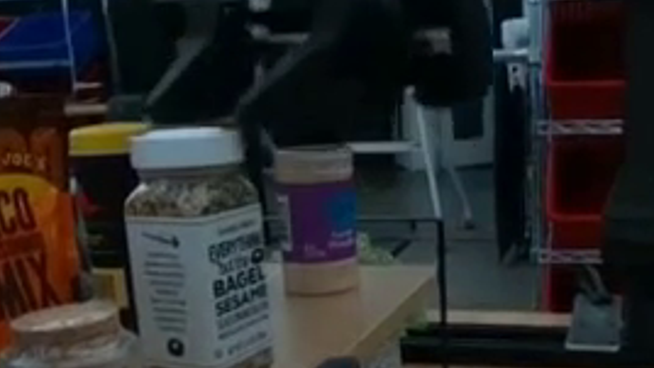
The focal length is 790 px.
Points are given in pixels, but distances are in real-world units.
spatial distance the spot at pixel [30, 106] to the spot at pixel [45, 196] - 0.035 m
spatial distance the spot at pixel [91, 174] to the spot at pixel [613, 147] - 1.827 m
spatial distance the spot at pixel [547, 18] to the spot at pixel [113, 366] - 1.992 m
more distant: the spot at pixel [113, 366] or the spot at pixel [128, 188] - the spot at pixel [128, 188]
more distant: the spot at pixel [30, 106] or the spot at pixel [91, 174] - the spot at pixel [91, 174]
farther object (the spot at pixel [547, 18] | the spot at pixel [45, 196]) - the spot at pixel [547, 18]
